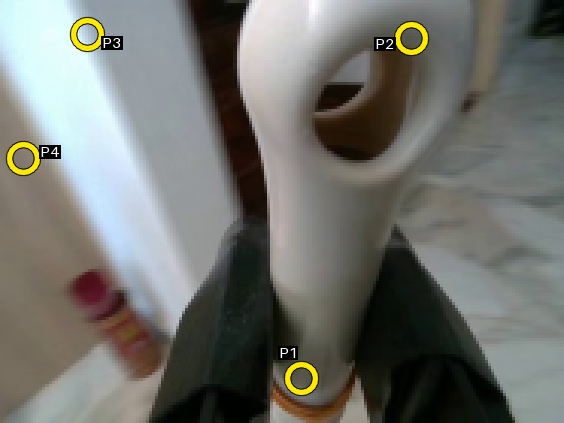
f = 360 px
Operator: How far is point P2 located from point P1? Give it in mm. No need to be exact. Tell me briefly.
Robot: Straight line: 70 millimetres.
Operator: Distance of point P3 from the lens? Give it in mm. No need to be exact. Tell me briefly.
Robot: About 450 millimetres.
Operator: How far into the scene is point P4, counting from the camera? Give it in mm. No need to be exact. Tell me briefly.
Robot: 798 millimetres, roughly.
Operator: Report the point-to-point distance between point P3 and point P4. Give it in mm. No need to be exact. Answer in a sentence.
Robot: It's about 493 millimetres.
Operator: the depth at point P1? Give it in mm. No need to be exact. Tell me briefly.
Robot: About 77 millimetres from the camera.
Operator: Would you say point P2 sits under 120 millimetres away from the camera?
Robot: Yes.
